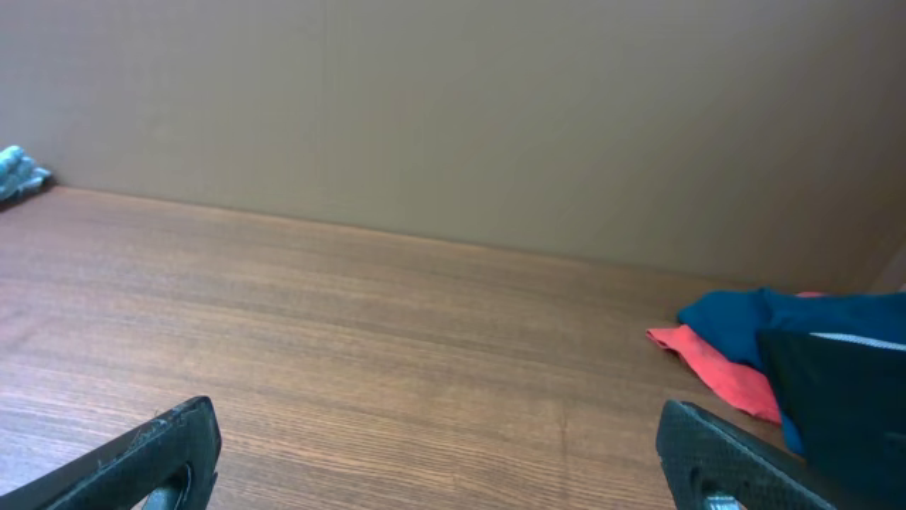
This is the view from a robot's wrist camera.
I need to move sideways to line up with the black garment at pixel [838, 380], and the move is three hundred seven millimetres to the right.
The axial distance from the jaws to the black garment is two hundred sixteen millimetres.
